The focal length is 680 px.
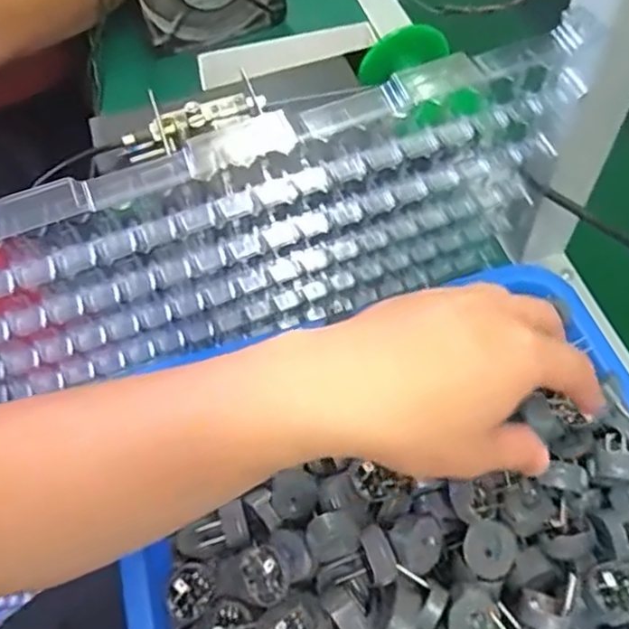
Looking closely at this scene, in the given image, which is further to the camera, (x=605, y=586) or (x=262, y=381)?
(x=605, y=586)

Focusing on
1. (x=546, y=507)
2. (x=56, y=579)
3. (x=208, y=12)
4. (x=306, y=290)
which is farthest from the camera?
(x=208, y=12)

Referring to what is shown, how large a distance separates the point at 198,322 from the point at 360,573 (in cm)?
17.2

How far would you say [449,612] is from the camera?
363 millimetres

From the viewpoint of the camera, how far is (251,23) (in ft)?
2.312

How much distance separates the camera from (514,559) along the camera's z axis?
37.3cm

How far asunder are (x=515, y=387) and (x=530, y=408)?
0.081m

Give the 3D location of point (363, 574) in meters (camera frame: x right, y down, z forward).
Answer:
(0.026, 0.137, 0.384)

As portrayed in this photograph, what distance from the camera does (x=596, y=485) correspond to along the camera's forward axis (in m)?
0.396

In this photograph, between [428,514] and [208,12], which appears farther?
[208,12]

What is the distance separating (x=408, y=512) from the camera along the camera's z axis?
1.276 feet

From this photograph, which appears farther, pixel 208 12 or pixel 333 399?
pixel 208 12

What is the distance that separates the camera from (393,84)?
31.6 cm

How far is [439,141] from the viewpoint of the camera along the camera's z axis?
348mm

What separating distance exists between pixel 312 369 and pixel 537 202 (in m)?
0.251

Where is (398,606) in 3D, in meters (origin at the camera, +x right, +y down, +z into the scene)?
(0.042, 0.145, 0.363)

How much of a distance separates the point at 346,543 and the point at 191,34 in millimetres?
546

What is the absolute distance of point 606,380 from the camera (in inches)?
17.11

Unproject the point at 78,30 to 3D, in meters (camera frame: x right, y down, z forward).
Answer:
(-0.245, -0.294, 0.667)

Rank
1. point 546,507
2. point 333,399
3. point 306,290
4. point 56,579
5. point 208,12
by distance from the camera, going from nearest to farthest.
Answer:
point 333,399 → point 56,579 → point 546,507 → point 306,290 → point 208,12

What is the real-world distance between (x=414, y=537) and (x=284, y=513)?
7.3cm

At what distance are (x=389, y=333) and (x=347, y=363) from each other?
2.3 centimetres

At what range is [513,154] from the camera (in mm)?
395
